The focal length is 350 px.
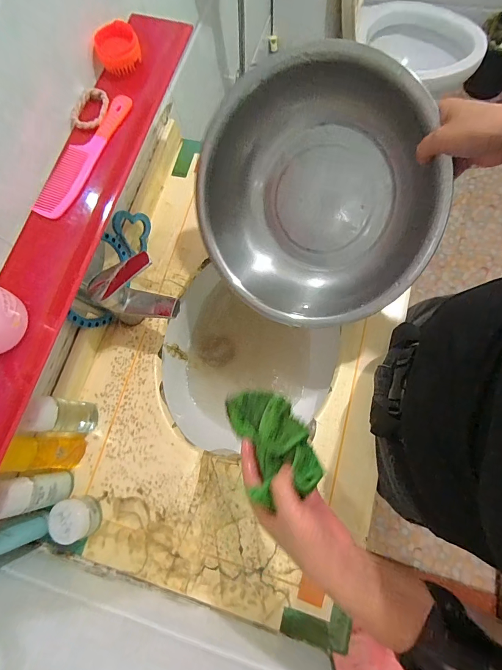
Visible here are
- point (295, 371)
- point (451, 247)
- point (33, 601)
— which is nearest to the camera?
point (33, 601)

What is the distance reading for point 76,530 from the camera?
505 millimetres

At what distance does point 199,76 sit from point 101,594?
100.6 cm

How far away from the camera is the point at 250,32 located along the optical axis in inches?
51.17

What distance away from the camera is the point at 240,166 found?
1.806 feet

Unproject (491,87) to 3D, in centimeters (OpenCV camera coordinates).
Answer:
(99.8, -102.4, 144.7)

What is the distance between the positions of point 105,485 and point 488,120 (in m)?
0.690

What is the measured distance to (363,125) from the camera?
476mm

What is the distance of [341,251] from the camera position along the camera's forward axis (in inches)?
22.78

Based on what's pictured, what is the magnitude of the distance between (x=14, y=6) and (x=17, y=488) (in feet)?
1.897

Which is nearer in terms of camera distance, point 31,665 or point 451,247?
point 31,665

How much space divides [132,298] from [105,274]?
53 millimetres

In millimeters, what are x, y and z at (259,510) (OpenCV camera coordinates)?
(9, 170, 339)

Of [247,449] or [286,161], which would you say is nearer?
[247,449]

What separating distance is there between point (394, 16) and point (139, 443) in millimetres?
1626

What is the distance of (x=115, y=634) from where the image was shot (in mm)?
401

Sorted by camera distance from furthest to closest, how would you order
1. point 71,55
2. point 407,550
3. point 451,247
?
1. point 451,247
2. point 407,550
3. point 71,55

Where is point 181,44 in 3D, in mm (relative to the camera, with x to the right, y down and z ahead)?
(-107, -448, 539)

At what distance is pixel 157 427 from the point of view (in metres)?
0.585

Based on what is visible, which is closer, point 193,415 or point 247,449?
point 247,449

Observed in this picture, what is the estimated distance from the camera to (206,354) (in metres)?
0.758

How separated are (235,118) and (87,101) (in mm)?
203

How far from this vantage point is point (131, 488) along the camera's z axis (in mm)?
563
